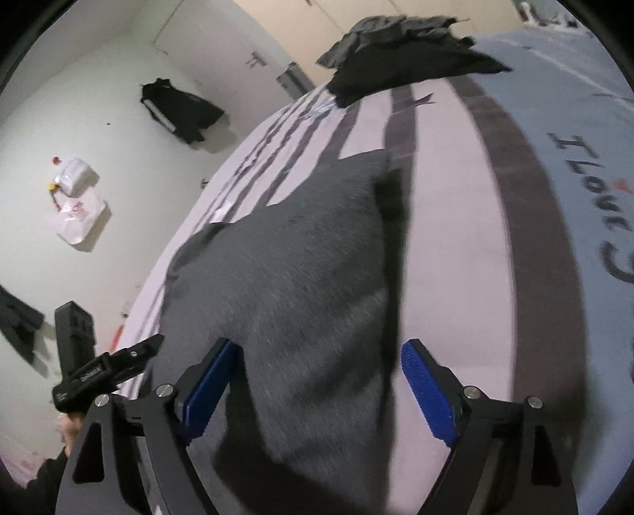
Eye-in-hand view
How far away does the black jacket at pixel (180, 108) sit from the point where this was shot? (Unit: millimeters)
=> 1611 millimeters
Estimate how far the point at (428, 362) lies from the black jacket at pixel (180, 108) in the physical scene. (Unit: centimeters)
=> 253.4 centimeters
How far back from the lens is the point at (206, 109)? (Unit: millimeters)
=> 1818 millimeters
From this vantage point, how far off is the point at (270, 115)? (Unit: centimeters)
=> 202.7 centimeters
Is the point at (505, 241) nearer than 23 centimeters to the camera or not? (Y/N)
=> Y
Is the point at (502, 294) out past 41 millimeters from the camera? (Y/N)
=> Y
